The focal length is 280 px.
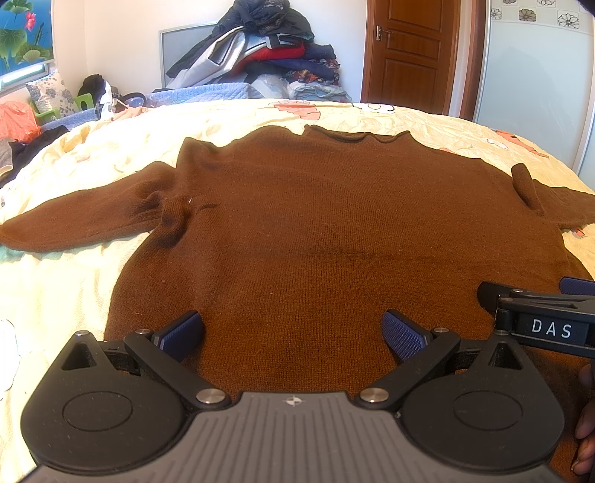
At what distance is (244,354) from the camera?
0.13m

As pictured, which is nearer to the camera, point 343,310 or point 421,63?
point 343,310

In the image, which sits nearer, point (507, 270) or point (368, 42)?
point (507, 270)

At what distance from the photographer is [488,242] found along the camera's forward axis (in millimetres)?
193

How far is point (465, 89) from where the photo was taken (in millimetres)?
1082

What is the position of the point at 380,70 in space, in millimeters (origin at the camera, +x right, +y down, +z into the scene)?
(696, -1437, 1867)

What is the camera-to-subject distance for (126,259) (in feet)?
0.58

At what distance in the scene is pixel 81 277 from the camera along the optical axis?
162 mm

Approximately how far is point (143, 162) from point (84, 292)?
216mm

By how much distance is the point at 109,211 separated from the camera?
0.685 ft

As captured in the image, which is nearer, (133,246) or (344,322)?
(344,322)

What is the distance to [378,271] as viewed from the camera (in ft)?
0.56

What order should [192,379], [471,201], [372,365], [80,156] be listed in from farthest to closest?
1. [80,156]
2. [471,201]
3. [372,365]
4. [192,379]

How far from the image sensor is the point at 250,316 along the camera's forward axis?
144 millimetres

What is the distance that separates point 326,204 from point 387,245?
6.1 centimetres

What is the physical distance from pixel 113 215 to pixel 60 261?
0.213 feet

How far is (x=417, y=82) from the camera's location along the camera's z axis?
1.90 m

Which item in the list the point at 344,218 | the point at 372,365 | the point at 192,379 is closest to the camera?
the point at 192,379

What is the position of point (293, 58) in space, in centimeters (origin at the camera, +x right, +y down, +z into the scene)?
(-1.3, -125.3, 154.7)

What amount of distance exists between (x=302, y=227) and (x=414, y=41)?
244.1cm

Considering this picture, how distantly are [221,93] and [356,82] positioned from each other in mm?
1636

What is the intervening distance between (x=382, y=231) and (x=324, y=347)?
10.4 cm

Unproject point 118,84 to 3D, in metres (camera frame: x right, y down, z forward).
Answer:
(-1.650, -1.507, 1.878)
